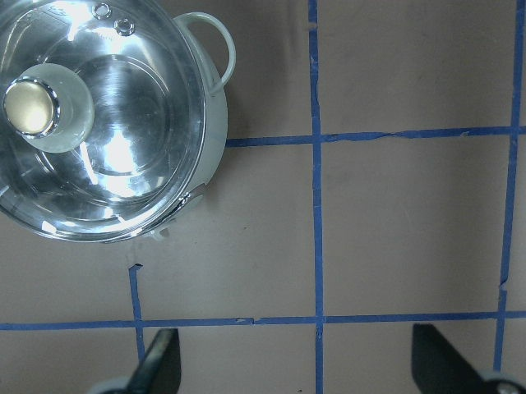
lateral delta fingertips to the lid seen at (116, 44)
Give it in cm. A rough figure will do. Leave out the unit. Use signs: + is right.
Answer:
-15
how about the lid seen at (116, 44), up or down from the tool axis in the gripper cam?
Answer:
up
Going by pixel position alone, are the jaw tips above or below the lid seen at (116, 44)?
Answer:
below
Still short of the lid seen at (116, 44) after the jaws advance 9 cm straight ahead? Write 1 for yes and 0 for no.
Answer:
1
